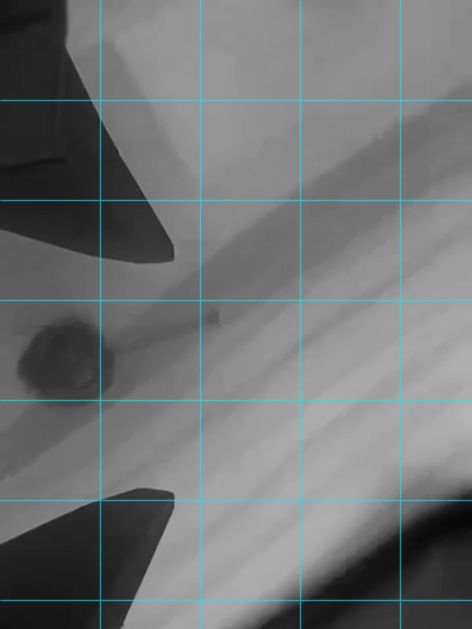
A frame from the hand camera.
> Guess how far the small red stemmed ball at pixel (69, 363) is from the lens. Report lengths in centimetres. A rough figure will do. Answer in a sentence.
The distance from the camera to the small red stemmed ball at pixel (69, 363) is 13 centimeters.
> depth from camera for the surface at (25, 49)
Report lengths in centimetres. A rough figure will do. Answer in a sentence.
The surface at (25, 49) appears at a camera distance of 4 centimeters.
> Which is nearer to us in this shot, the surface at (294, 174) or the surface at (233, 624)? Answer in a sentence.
In this photo, of the surface at (294, 174) and the surface at (233, 624), the one closer to the camera is the surface at (294, 174).
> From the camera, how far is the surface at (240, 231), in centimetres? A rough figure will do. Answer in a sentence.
The z-distance from the camera to the surface at (240, 231) is 15 centimeters.
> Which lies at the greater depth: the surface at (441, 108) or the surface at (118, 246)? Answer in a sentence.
Of the surface at (441, 108) and the surface at (118, 246), the more distant from the viewpoint is the surface at (441, 108).
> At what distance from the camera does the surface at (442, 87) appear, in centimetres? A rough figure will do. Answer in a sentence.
Relative to the camera, the surface at (442, 87) sits at a depth of 16 centimeters.
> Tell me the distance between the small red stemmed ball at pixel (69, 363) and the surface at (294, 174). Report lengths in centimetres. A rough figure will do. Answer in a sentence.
The Euclidean distance from the small red stemmed ball at pixel (69, 363) to the surface at (294, 174) measures 10 centimeters.
